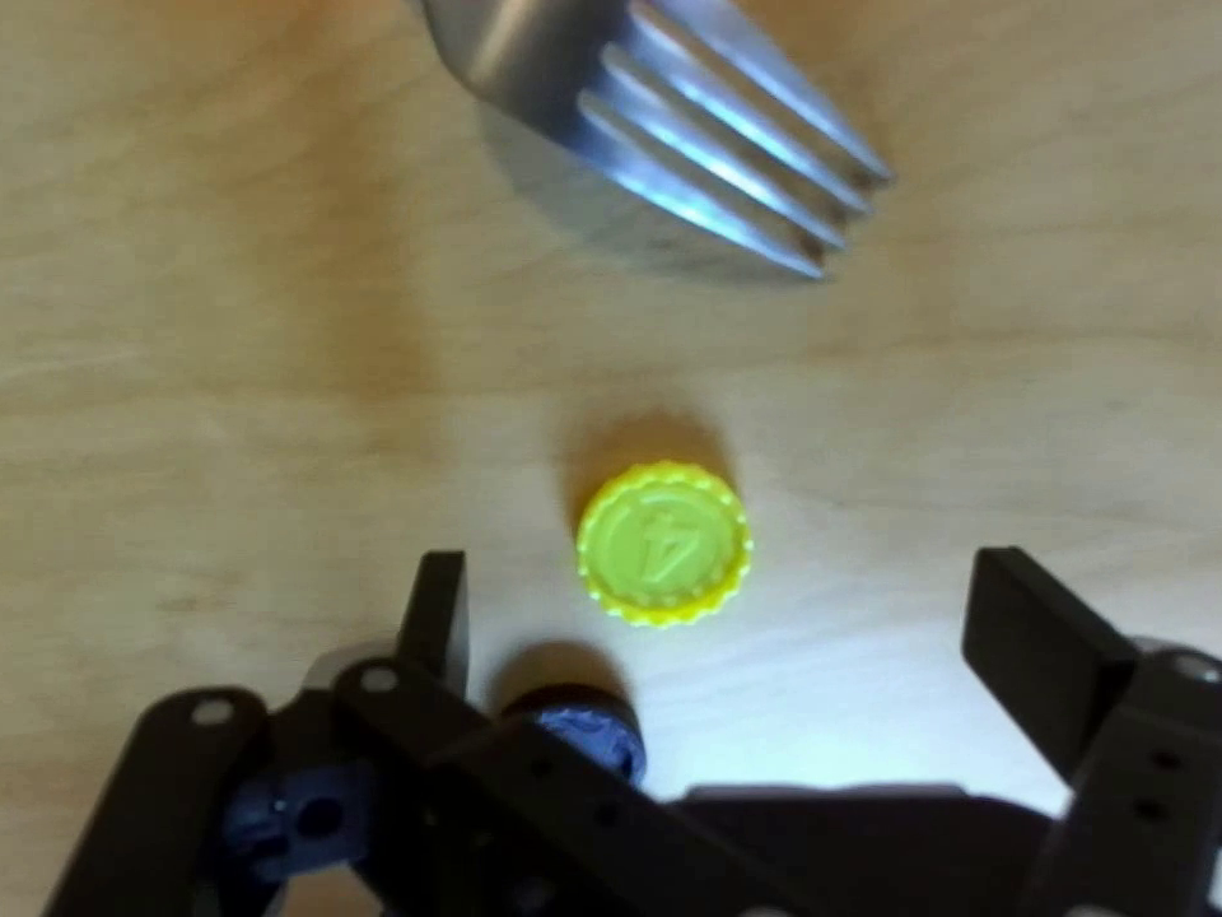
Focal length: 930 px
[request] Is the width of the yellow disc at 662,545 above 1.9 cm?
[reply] Yes
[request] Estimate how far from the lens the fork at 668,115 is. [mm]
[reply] 130 mm, roughly.
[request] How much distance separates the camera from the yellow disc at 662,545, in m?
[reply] I'd say 0.168 m.
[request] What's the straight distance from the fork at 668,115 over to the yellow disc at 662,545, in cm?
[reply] Straight line: 7.4 cm.
